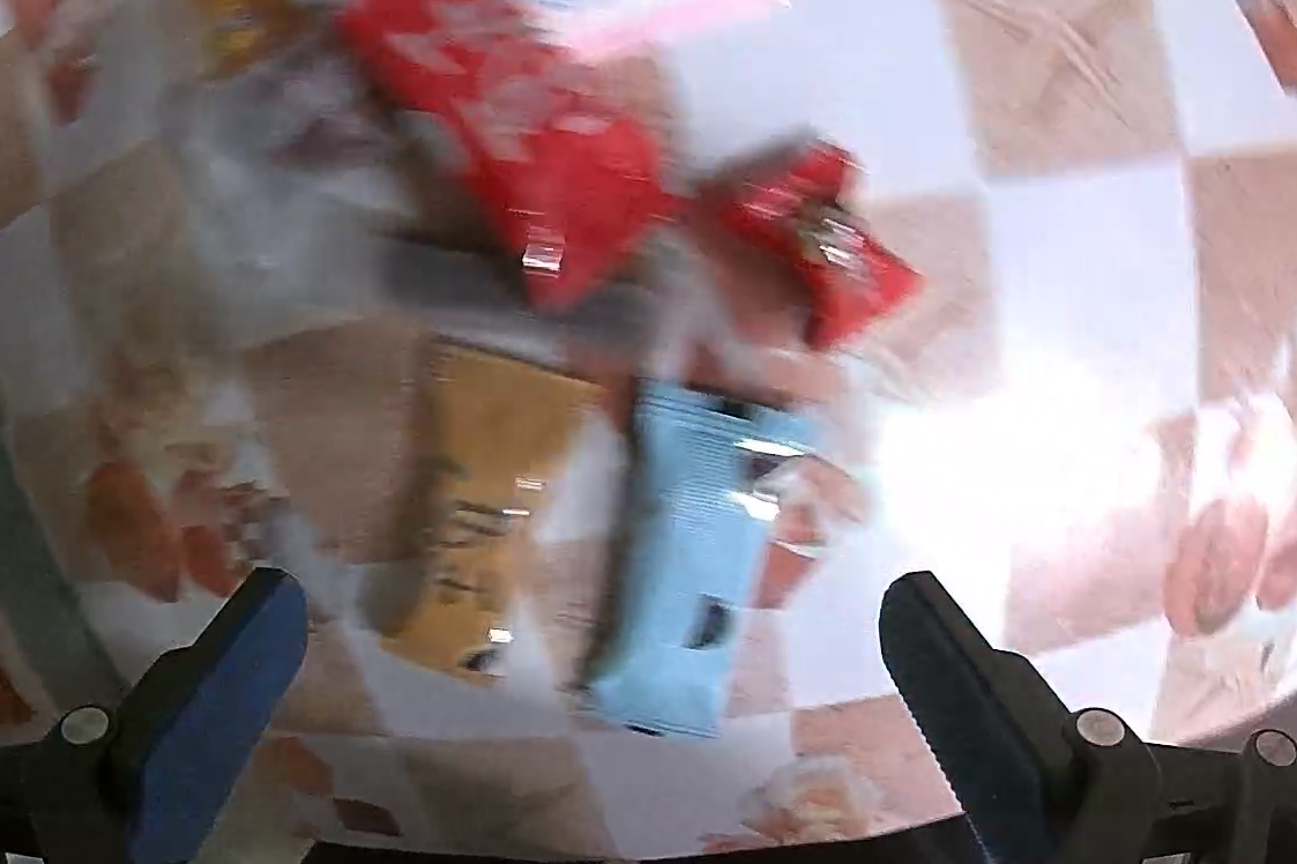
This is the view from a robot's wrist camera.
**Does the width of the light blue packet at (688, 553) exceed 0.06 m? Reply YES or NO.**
NO

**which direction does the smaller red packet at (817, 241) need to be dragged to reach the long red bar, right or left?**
left

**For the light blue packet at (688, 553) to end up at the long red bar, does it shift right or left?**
left

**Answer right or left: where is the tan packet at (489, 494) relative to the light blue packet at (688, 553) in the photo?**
left

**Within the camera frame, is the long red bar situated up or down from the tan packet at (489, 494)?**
up

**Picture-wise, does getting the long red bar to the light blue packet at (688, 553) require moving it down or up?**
down

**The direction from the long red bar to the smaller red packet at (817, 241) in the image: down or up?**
down

